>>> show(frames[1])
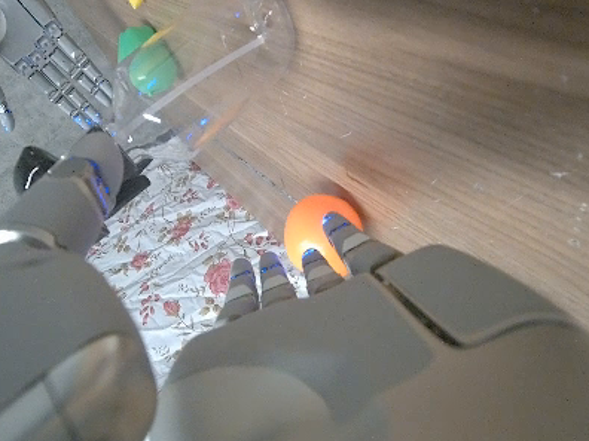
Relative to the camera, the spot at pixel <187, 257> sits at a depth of 77.8 cm.
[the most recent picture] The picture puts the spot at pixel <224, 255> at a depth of 75.2 cm.
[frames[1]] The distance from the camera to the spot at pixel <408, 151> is 20.6 cm.
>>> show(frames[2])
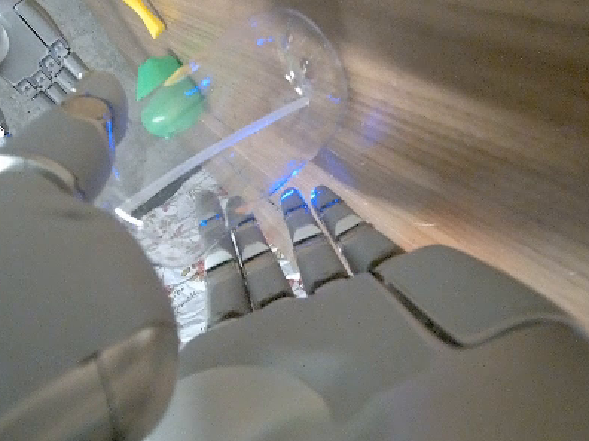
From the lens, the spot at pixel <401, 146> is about 14.3 cm away.
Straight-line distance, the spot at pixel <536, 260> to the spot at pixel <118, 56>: 95.9 cm.
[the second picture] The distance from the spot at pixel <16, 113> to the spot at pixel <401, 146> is 93.2 cm.
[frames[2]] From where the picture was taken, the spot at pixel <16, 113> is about 72.6 cm away.
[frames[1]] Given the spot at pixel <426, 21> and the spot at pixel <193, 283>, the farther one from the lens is the spot at pixel <193, 283>.
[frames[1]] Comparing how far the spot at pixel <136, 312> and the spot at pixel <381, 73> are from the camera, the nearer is the spot at pixel <381, 73>.
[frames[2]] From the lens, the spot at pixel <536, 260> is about 12.4 cm away.
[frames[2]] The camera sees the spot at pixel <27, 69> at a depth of 37.6 cm.
